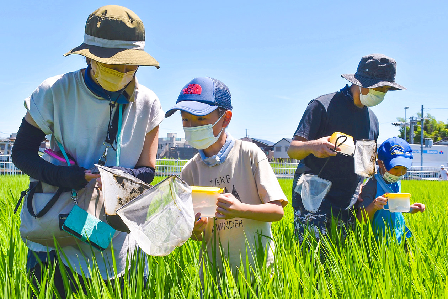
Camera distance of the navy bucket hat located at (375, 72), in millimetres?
2624mm

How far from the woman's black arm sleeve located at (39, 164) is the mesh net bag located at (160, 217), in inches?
20.3in

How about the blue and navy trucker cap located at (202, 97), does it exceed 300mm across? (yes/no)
No

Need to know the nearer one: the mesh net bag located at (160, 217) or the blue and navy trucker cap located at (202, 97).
The mesh net bag

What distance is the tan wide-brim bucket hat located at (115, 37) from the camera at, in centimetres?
173.6cm

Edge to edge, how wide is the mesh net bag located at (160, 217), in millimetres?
251mm

